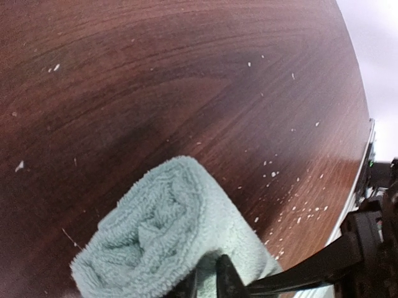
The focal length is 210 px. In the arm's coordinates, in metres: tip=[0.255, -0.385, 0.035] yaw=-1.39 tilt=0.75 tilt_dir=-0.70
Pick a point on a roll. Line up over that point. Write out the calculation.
Roll: pixel (164, 226)
Spot straight below the gripper: (206, 263)
Error right in the image: about -0.023 m
Error up in the image: about 0.025 m
Image right, in the arm's axes = (cos(yaw), sin(yaw)) = (cos(-1.39), sin(-1.39)) = (0.180, -0.984)
Image up, in the arm's axes = (-sin(yaw), cos(yaw)) = (0.984, 0.180)
Move = error right * image right + error up * image up = -0.023 * (0.180, -0.984) + 0.025 * (0.984, 0.180) = (0.020, 0.027) m
Goal = tip + move = (0.255, -0.385) + (0.020, 0.027) = (0.275, -0.358) m
Length of the move = sqrt(0.020^2 + 0.027^2) = 0.034 m
Already lined up (within 0.02 m)? 0.034 >= 0.02, so no
